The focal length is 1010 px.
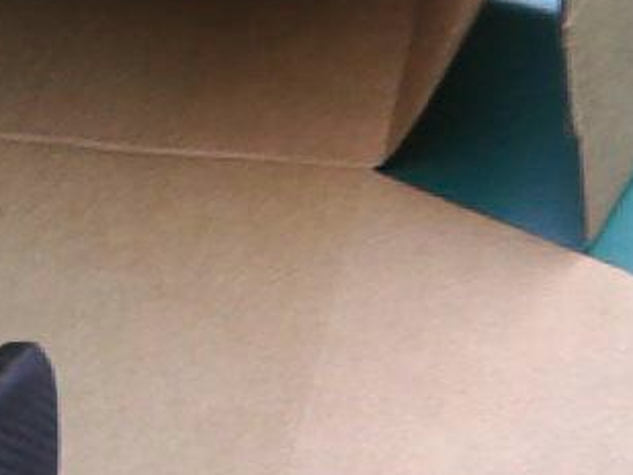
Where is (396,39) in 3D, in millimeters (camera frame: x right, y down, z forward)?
(30, -73, 370)

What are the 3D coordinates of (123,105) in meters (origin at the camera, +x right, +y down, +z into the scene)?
(-0.071, -0.049, 0.373)

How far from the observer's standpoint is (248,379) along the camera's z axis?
0.305 m

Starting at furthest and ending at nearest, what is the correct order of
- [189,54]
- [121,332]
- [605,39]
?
1. [189,54]
2. [121,332]
3. [605,39]

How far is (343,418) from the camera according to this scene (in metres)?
0.294

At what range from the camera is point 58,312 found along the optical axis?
1.078ft

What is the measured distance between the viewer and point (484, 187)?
12.98 inches

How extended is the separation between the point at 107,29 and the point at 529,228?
0.611 feet

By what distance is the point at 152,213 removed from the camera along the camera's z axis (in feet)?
1.128

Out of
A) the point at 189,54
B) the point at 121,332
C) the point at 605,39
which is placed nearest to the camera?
the point at 605,39

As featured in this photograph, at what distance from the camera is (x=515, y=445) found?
282mm

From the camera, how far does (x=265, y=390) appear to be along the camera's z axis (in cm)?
30.2

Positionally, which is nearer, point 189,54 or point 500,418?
point 500,418

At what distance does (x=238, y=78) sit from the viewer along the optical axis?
0.372 meters

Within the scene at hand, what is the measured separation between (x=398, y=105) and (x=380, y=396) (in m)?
0.106

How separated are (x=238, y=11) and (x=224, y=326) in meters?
0.138

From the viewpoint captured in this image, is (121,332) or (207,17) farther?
(207,17)

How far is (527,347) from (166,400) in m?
0.107

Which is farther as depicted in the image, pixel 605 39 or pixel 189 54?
pixel 189 54

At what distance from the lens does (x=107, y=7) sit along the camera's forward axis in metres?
0.403

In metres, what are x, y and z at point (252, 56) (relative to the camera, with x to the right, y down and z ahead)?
(-0.024, -0.068, 0.377)

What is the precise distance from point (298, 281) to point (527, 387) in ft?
0.256

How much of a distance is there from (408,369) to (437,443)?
23mm
